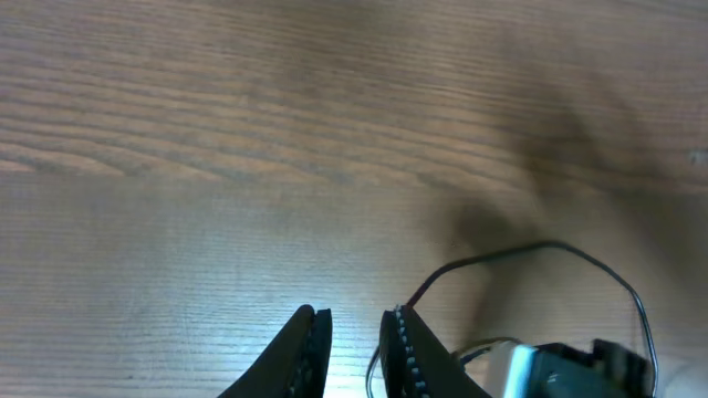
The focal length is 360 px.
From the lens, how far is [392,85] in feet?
1.049

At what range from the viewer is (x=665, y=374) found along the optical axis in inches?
15.04

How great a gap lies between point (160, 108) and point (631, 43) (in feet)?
1.496

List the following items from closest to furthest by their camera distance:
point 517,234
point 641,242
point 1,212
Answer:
1. point 1,212
2. point 517,234
3. point 641,242

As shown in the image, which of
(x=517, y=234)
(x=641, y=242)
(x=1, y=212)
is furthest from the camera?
(x=641, y=242)

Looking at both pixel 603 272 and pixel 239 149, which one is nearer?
pixel 239 149

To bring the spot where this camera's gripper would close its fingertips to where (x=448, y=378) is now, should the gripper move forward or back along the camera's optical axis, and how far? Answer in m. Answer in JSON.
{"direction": "back", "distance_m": 0.035}

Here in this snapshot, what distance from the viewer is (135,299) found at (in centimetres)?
28.3

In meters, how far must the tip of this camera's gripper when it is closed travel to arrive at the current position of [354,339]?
0.240

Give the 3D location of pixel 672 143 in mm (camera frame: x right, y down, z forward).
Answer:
(336, -60, 379)

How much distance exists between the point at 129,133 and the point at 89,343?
6.59 inches

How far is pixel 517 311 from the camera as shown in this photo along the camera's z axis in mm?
347

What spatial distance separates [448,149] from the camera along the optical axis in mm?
331

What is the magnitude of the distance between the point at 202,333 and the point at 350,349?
0.125 metres

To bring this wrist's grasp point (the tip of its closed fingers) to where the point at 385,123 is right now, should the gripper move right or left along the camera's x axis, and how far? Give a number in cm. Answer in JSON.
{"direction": "right", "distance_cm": 2.7}

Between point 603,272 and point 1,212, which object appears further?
point 603,272

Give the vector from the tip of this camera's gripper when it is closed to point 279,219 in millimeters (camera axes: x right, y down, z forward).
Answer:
(-64, -17, 208)

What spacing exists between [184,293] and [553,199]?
348mm

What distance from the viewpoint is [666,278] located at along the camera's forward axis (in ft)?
1.248

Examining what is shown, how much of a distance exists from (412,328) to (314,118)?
0.253 metres

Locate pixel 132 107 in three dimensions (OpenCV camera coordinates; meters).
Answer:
(-0.176, -0.072, 0.280)

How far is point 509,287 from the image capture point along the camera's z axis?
13.58 inches

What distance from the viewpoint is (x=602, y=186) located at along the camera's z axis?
0.363 metres

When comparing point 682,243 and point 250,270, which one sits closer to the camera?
point 250,270

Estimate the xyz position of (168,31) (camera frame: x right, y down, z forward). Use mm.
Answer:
(-150, -134, 284)

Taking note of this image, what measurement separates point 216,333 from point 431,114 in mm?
265

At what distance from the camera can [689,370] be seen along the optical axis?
0.388 m
